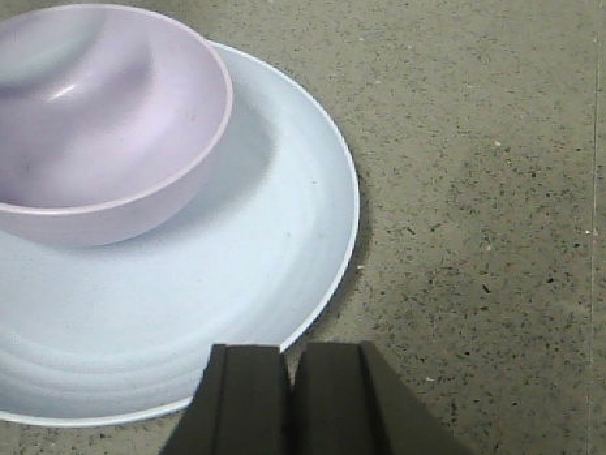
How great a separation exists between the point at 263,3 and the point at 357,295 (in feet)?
0.762

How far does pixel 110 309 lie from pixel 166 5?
0.232 metres

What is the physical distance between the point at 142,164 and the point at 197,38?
0.221 ft

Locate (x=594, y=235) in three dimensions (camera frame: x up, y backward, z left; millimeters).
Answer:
(-4, -337, -150)

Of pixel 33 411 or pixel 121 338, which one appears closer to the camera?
pixel 33 411

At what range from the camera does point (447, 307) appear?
30.2cm

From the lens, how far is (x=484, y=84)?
0.404 m

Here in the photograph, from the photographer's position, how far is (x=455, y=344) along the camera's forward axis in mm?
291

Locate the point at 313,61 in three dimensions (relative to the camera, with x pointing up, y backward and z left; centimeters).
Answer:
(10.3, -40.2, -0.6)

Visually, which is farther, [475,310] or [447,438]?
[475,310]

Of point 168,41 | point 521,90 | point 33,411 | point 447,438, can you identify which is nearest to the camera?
point 447,438

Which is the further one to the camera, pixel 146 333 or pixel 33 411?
pixel 146 333

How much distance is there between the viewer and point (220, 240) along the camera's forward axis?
307mm

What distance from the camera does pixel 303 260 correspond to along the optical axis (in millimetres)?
299

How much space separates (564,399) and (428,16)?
10.70 inches

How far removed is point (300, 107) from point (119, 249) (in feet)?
0.388

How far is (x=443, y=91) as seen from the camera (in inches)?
15.58

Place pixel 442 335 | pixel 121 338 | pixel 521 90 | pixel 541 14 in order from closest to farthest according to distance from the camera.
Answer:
pixel 121 338
pixel 442 335
pixel 521 90
pixel 541 14

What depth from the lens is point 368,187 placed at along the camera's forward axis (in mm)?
342

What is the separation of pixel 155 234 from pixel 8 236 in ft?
0.216

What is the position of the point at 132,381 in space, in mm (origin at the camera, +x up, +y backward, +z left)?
(-61, -257, 68)

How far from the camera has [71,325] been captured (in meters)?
0.274

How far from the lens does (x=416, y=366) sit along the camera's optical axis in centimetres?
28.3
